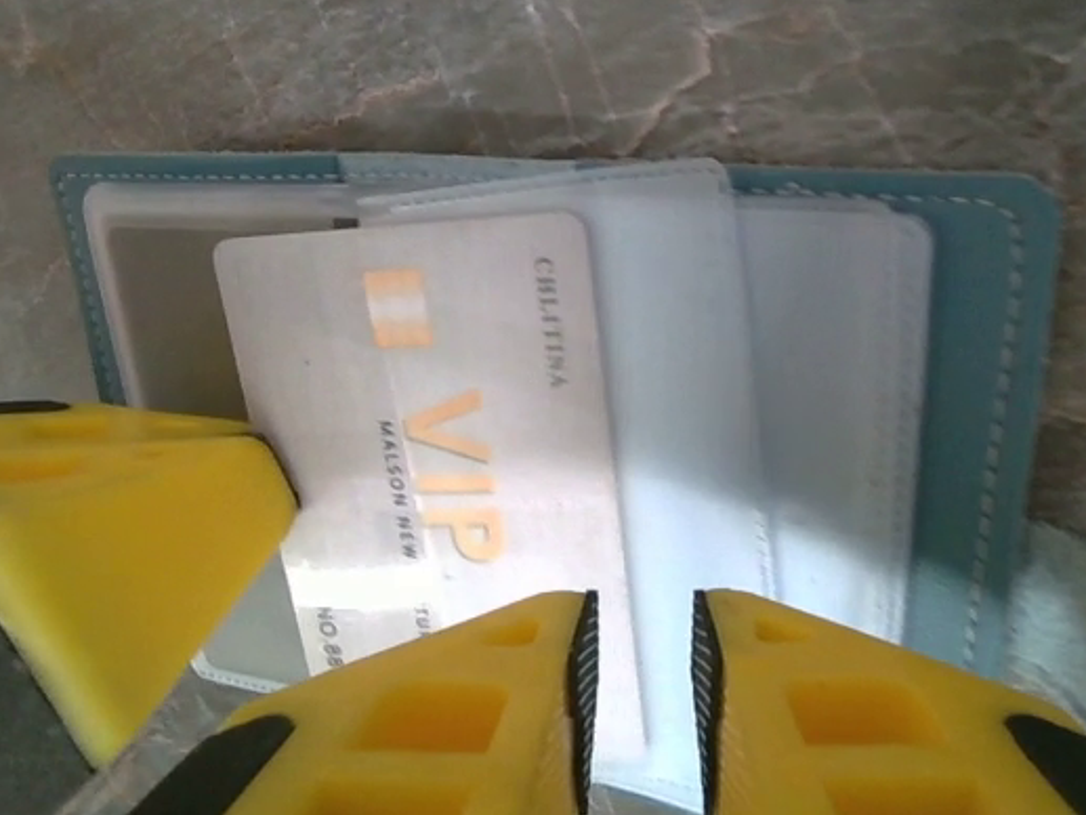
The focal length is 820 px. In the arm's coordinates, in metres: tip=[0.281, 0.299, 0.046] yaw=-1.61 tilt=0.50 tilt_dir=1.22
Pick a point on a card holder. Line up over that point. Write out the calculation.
Card holder: pixel (994, 385)
Going straight down, the gripper lands at: (716, 536)
Error right in the image ≈ 0.031 m
Error up in the image ≈ 0.026 m
Image right, in the arm's axes = (cos(yaw), sin(yaw)) = (cos(-1.61), sin(-1.61)) = (-0.039, -0.999)
Image up, in the arm's axes = (-sin(yaw), cos(yaw)) = (0.999, -0.039)
Move = error right × image right + error up × image up = 0.031 × (-0.039, -0.999) + 0.026 × (0.999, -0.039) = (0.025, -0.032) m
Target = tip + move = (0.281, 0.299) + (0.025, -0.032) = (0.306, 0.267) m
Length of the move = √(0.025² + (-0.032)²) = 0.041 m
Lined up to begin with (within 0.02 m)? 0.041 ≥ 0.02, so no
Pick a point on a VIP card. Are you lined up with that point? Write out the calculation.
VIP card: pixel (446, 448)
Going straight down, the gripper lands at: (716, 536)
Error right in the image ≈ -0.040 m
Error up in the image ≈ 0.007 m
Image right, in the arm's axes = (cos(yaw), sin(yaw)) = (cos(-1.61), sin(-1.61)) = (-0.039, -0.999)
Image up, in the arm's axes = (-sin(yaw), cos(yaw)) = (0.999, -0.039)
Move = error right × image right + error up × image up = -0.040 × (-0.039, -0.999) + 0.007 × (0.999, -0.039) = (0.009, 0.040) m
Target = tip + move = (0.281, 0.299) + (0.009, 0.040) = (0.290, 0.339) m
Length of the move = √(0.009² + 0.040²) = 0.041 m
Lined up (within 0.02 m)? 0.041 ≥ 0.02, so no
